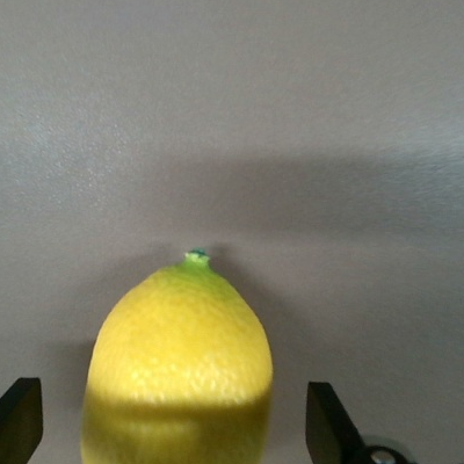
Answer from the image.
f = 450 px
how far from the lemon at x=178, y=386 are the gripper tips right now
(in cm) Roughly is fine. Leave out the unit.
4

